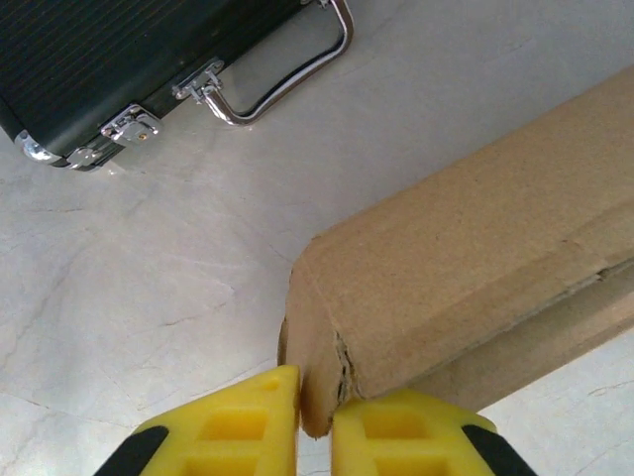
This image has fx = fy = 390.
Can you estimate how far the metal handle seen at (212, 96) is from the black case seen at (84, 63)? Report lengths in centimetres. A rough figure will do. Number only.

7

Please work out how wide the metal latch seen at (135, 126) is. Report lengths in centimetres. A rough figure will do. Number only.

3

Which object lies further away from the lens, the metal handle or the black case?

metal handle

